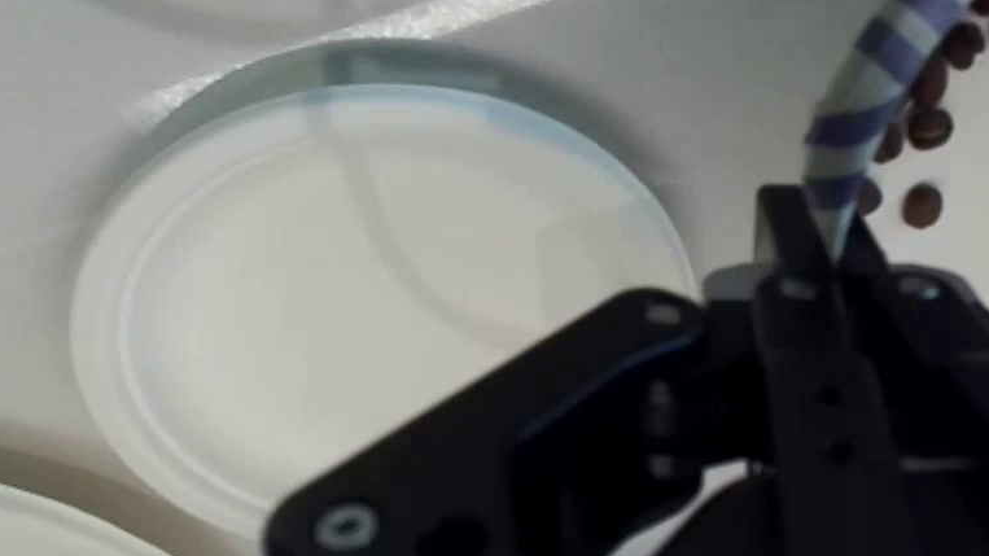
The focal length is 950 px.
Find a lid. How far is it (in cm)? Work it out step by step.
Location: (379, 227)
Endpoints: (89, 407), (578, 135)
Span in pixels = √((578 - 89)² + (407 - 135)²) = 560 px
True span ≈ 13.5 cm
Distance from the camera = focal length · true span / span in pixels = 950 · 13.5 / 560 = 22.9 cm
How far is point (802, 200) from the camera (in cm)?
15.9
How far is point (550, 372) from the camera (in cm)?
10.8
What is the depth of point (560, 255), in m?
0.239
